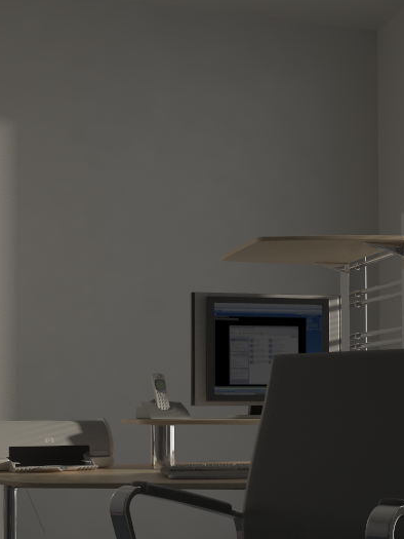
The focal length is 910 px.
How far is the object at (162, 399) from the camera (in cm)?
298.9
